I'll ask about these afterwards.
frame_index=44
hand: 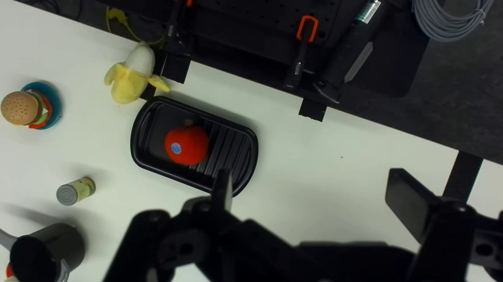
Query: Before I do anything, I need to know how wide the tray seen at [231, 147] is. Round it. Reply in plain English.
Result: It's about 15 centimeters across.
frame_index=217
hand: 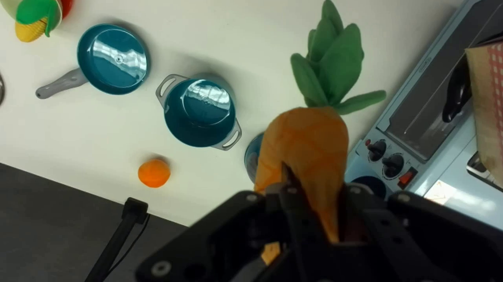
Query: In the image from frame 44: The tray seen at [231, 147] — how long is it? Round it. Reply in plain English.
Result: I'd say 26 centimeters.
